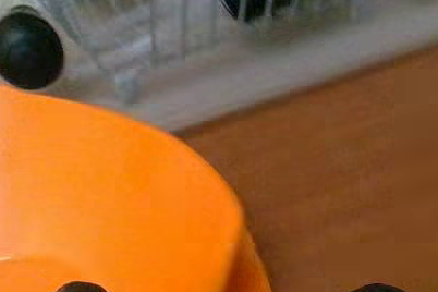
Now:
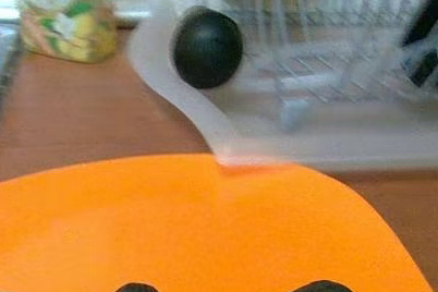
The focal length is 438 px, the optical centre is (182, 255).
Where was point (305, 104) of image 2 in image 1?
[133, 74]
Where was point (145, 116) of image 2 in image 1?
out of view
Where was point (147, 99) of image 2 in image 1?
out of view
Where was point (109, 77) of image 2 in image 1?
out of view
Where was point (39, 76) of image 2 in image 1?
out of view
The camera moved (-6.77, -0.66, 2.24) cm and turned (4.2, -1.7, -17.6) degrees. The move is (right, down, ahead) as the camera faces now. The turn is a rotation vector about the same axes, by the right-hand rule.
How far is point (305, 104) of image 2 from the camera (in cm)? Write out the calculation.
Match in image 1: (133, 74)
Lens distortion: small
Without the rotation = (133, 74) rotated by (-4.2, 1.7, 17.6) degrees = (198, 106)
Disparity in x = 198 - 305 = -107 px
Pixels from centre = 198 - 182 = 16 px
Depth = (focal length * move right - pixels from centre * move ahead) / disparity = (438 * (-6.77) - 16 * 2.24) / (-107) = (-2965.26 - 35.84) / (-107) = -3001.1 / (-107) = 28.0 cm
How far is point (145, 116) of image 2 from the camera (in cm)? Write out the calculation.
Match in image 1: out of view, so can't triangulate
Depth by eye ~ 30.4 cm
